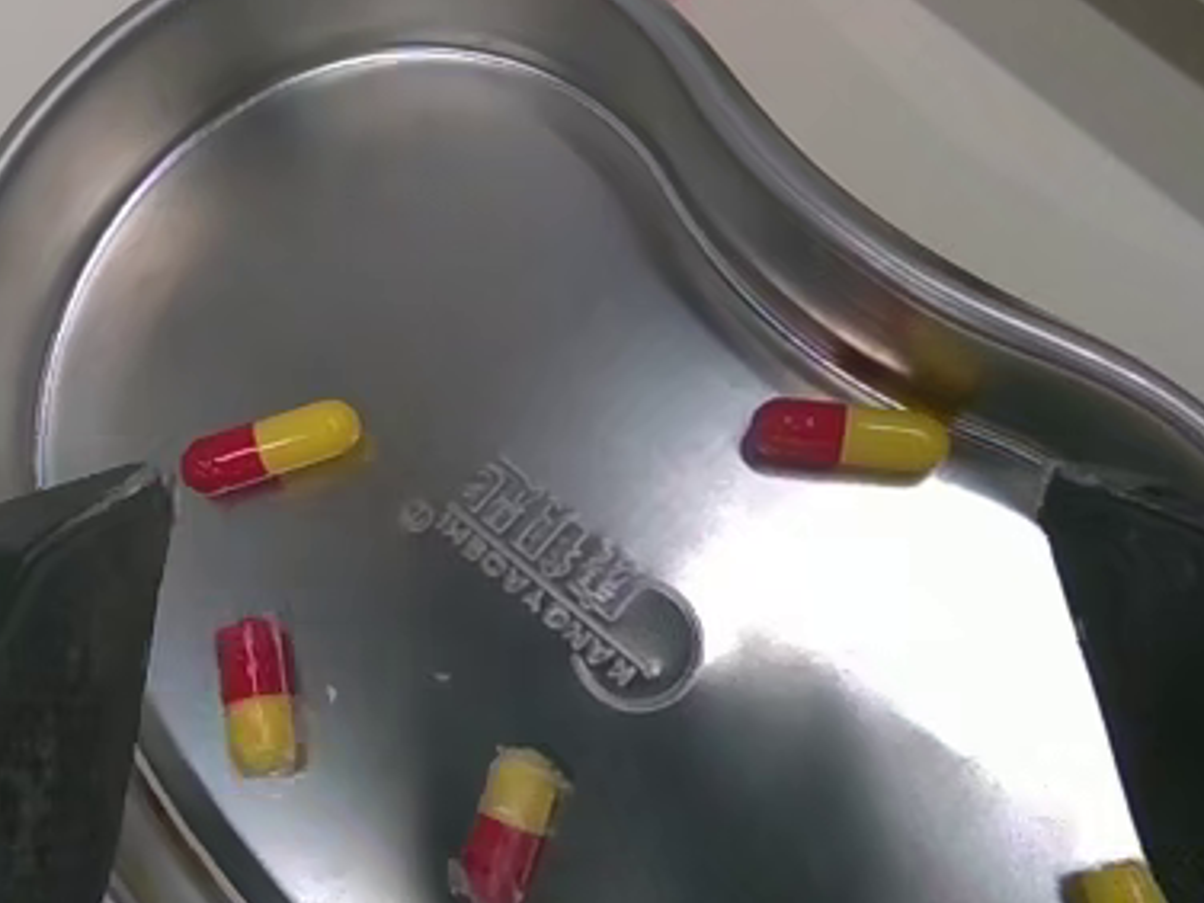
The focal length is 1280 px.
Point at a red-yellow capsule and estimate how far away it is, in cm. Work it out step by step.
Position in the image: (795, 433)
Endpoints: (751, 431), (945, 444)
Size in pixels = √((945 - 751)² + (444 - 431)²) = 194 px
Real size ≈ 2.2 cm
Depth = focal length × real size / size in pixels = 1280 × 2.2 / 194 = 14.5 cm
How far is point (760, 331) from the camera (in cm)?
15.6
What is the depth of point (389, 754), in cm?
14.8
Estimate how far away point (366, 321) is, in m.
0.170
